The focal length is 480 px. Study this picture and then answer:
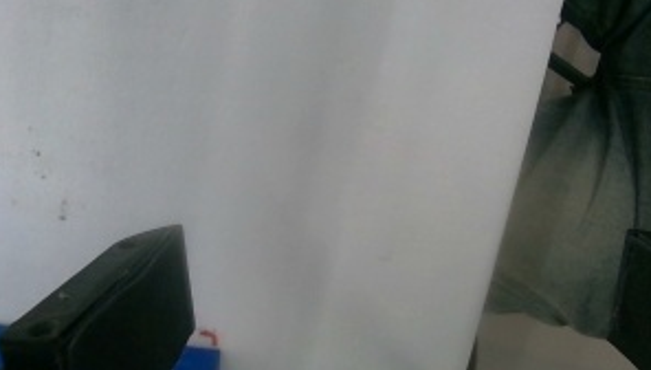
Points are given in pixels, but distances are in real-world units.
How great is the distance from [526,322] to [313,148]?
36.98 inches

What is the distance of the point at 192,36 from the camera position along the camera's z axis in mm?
224

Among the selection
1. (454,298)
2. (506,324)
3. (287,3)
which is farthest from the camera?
(506,324)

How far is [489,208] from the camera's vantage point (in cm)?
24.7

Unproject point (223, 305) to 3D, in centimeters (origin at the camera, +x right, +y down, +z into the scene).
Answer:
(-5.3, 6.3, 25.1)

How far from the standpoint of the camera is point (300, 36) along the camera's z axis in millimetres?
226

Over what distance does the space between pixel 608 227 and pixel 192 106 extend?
317mm

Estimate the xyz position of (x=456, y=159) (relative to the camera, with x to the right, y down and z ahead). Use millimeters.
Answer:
(67, -13, 241)

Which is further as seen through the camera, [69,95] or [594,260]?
[594,260]

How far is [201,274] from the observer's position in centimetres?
24.7

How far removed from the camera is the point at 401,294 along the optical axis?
25.4 centimetres

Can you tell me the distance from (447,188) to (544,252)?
171mm

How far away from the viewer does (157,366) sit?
0.268ft

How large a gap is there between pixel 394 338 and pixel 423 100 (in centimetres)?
12.9

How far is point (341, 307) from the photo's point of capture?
254 millimetres

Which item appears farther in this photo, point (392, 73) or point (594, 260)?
point (594, 260)

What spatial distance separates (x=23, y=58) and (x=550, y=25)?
245mm

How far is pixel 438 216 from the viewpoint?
246 mm

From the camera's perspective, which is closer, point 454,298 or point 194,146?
point 194,146

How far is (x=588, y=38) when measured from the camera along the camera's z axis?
0.43 metres

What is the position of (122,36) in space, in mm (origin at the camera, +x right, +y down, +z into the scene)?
(-91, -66, 223)

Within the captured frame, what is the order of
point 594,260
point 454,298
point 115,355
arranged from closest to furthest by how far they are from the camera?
point 115,355 < point 454,298 < point 594,260

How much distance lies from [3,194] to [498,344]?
1002mm
